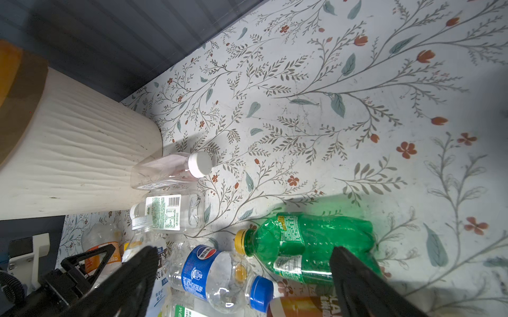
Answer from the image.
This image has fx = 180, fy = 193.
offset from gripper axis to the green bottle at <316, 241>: right by 7 centimetres, down by 7 centimetres
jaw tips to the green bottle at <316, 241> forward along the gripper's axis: 6 centimetres
